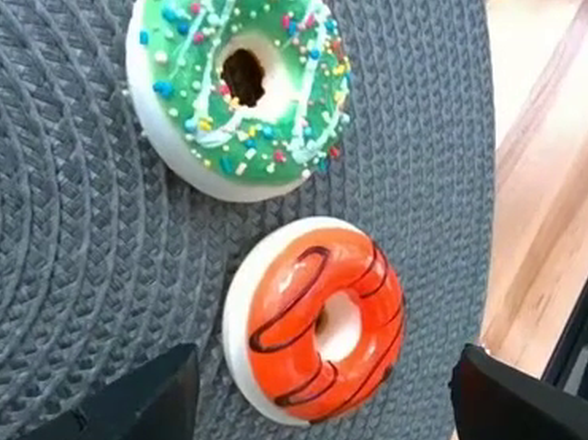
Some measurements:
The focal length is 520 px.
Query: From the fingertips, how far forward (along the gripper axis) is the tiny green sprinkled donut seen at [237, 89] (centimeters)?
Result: Roughly 2.0 centimeters
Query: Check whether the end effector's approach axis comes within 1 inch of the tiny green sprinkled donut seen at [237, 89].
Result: No
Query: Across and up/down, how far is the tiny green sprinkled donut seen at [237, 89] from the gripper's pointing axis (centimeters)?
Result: Left 2.1 centimeters; up 5.7 centimeters
